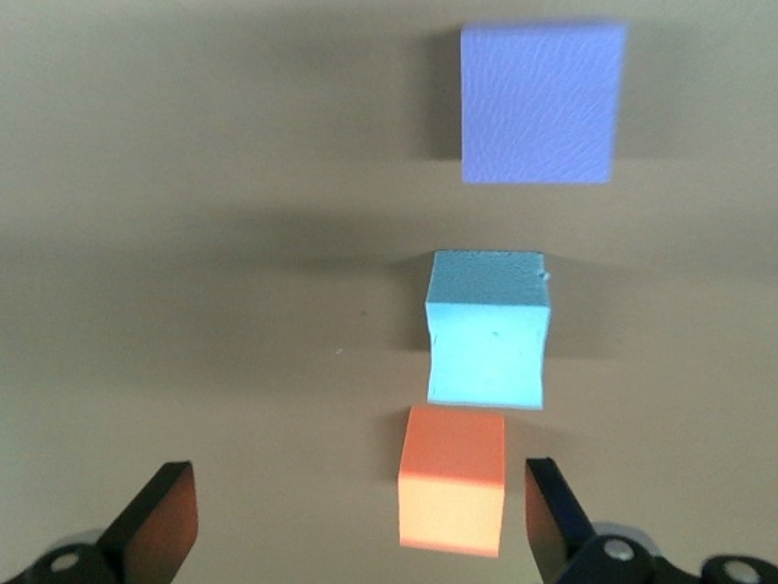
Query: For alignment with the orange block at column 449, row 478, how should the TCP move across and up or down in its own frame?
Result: Right: 4.3 cm, then down: 8.6 cm.
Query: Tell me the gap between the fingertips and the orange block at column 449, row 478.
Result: Around 18.5 cm.
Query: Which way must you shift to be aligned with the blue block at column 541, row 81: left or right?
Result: Right.
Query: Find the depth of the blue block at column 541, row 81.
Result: Around 21.4 cm.
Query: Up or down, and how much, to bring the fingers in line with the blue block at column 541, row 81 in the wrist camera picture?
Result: Up: 12.3 cm.
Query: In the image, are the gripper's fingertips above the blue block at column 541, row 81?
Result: No.
